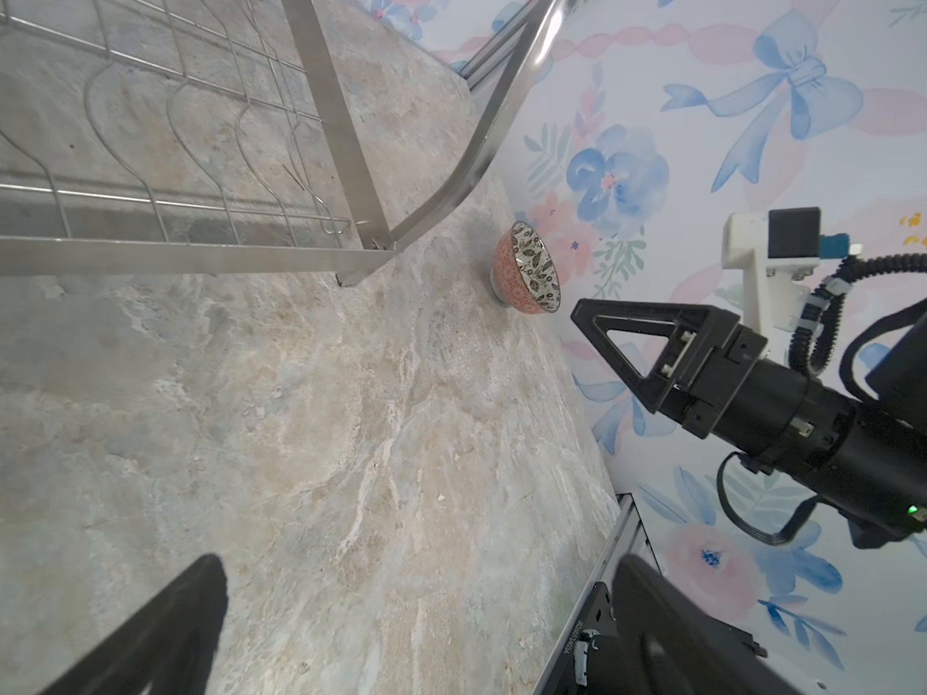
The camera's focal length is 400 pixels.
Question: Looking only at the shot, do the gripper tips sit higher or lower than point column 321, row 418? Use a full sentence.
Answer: In the shot, the gripper tips appear lower than point column 321, row 418.

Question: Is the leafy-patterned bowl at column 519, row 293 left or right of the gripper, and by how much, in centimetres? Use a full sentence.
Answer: The TCP must translate sideways to align with the leafy-patterned bowl at column 519, row 293, by 11.9 cm right.

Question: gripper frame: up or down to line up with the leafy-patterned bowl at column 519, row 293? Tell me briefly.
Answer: Move the gripper down.

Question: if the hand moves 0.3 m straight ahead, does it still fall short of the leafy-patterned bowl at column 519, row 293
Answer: Yes.

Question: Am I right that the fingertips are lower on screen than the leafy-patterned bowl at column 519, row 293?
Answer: Yes.

